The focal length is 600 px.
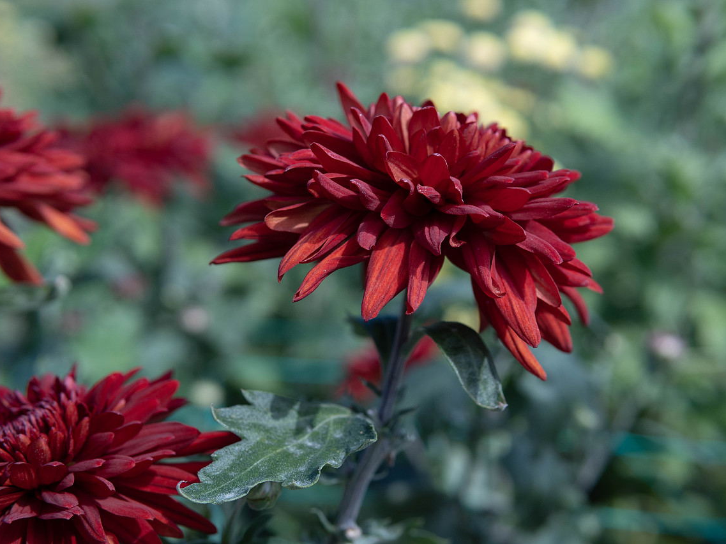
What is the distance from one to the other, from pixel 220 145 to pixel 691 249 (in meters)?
1.81

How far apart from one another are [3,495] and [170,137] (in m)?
1.26

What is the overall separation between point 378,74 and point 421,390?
4086mm

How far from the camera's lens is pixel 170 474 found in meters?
0.52

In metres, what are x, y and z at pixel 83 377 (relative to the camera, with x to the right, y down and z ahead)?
(-0.48, 0.18, 1.05)

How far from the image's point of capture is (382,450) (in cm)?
57

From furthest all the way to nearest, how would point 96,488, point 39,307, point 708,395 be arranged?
point 708,395, point 39,307, point 96,488

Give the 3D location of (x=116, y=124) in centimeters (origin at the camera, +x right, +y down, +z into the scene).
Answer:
(-63, -38, 156)

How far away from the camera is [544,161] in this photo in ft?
1.80

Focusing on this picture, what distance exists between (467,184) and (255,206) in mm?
208

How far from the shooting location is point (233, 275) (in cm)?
197

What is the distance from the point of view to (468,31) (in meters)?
5.29

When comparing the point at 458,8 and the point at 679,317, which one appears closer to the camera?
the point at 679,317

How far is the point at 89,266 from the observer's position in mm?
1511

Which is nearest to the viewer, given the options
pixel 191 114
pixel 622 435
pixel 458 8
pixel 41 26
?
pixel 622 435

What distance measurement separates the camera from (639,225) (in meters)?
1.93

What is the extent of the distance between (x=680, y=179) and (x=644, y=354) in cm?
73

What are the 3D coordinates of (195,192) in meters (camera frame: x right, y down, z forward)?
(-0.49, -0.24, 1.78)

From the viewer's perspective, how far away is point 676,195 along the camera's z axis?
188 centimetres

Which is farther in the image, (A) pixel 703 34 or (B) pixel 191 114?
(B) pixel 191 114

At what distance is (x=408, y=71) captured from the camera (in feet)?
9.47

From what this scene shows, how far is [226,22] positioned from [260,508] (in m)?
4.58

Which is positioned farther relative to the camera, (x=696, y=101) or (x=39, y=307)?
(x=696, y=101)
